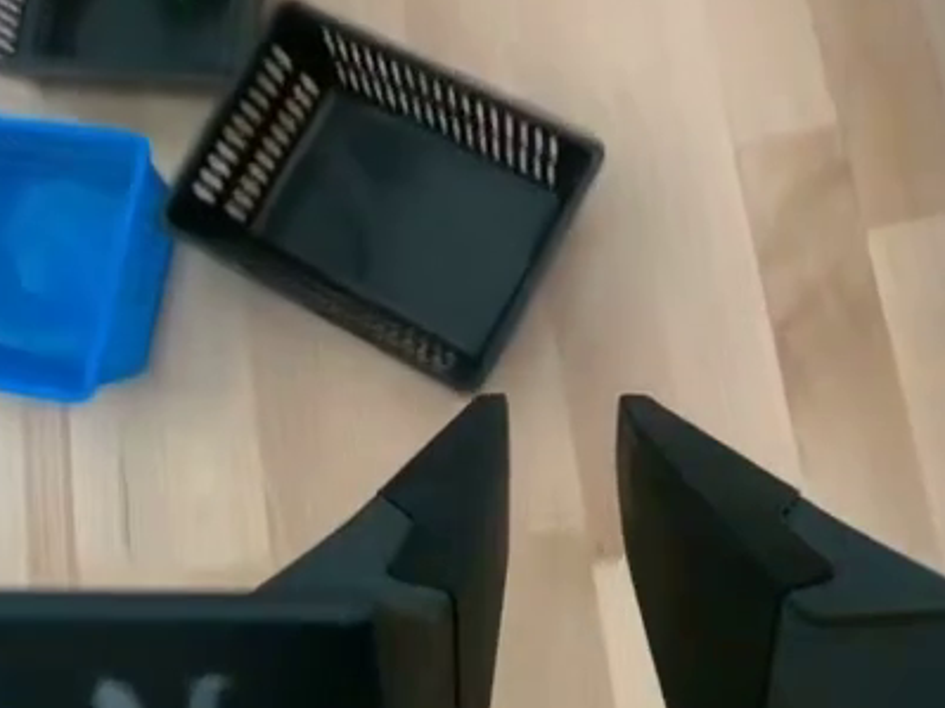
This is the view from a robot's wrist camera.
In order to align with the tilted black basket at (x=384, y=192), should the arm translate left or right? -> left
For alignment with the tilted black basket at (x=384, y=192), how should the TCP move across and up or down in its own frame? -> 2.4 inches to the left / 1.0 inches down
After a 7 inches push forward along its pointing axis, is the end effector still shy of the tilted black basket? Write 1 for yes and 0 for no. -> 1
